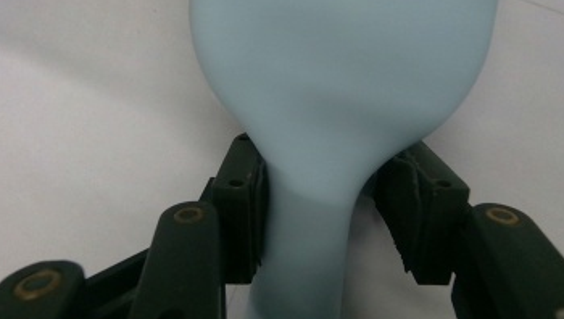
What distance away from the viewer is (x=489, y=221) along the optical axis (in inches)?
2.58

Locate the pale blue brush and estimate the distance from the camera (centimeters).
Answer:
[342,78], 7.6 centimeters

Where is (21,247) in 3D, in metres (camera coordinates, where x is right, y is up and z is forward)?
(-0.081, -0.027, 0.113)

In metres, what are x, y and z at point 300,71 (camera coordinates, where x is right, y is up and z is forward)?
(0.004, 0.019, 0.077)

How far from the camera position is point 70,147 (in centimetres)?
11.4

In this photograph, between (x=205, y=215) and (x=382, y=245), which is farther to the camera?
(x=382, y=245)

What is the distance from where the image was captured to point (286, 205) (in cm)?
8.2

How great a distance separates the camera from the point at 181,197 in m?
0.112

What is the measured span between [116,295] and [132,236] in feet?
0.162

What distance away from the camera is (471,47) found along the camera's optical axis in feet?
0.242

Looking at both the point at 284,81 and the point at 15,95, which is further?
the point at 15,95

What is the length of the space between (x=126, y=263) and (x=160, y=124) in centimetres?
5.6

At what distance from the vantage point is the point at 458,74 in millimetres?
75

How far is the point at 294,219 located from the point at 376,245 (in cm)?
4.0

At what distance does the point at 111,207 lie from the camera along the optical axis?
11.2cm

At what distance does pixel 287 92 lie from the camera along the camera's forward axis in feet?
0.256

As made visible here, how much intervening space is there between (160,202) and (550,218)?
122mm

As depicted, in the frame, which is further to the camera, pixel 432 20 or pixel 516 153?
pixel 516 153
